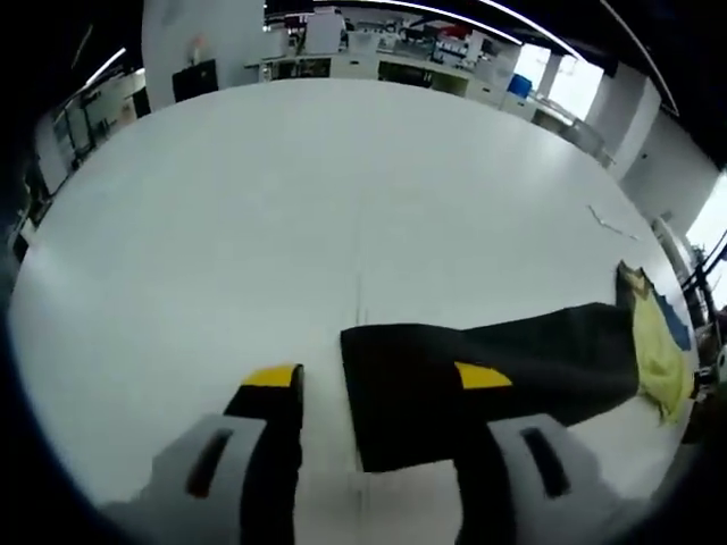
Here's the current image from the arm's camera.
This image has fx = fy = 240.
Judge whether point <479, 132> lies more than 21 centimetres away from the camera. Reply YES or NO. YES.
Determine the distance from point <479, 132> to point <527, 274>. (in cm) 37.8 centimetres.
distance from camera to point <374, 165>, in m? 0.266 metres.
